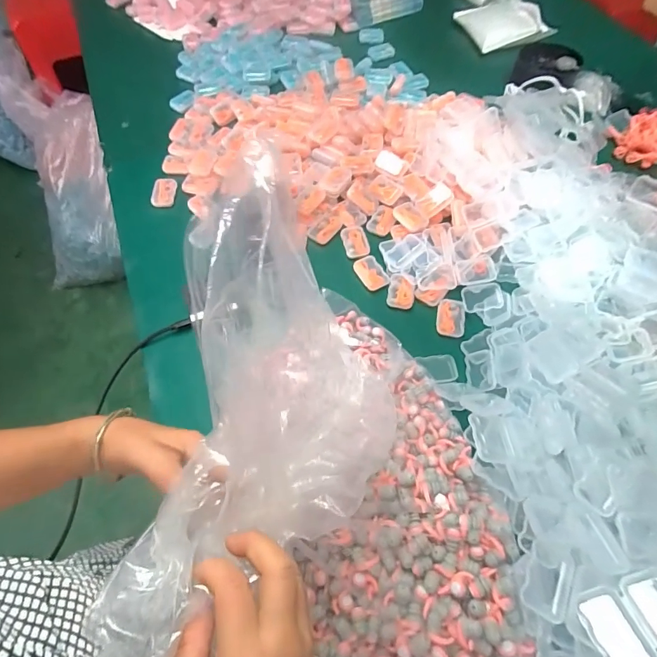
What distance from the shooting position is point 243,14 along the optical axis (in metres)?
0.965

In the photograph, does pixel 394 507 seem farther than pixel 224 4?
No

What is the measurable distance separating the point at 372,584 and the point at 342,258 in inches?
16.93

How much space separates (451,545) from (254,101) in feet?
2.684

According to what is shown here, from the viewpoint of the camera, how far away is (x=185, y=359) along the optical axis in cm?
55.8

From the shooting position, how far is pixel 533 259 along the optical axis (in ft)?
1.932

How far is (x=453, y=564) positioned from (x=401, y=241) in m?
0.423

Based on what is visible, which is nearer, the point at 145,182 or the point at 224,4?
the point at 145,182

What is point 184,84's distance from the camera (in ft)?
2.837

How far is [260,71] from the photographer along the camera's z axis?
854mm

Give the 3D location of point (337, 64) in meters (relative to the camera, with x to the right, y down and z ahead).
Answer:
(0.018, -0.516, 0.795)

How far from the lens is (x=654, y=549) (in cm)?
34.1

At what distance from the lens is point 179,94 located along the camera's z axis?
0.821m

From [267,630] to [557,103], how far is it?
0.924 meters

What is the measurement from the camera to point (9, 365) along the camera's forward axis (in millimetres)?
1401

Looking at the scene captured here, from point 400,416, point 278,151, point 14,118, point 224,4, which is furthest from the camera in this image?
point 14,118

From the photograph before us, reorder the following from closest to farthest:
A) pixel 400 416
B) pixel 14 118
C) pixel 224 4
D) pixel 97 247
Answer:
pixel 400 416 → pixel 224 4 → pixel 97 247 → pixel 14 118

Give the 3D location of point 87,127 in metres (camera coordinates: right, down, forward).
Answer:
(-0.789, -0.657, 1.329)

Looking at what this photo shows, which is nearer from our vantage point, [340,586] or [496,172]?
[340,586]

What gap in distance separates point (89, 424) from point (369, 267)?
418 millimetres

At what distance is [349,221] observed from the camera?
654 millimetres

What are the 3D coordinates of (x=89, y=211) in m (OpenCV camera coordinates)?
(-0.830, -0.405, 1.408)

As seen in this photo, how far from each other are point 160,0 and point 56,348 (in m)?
1.124
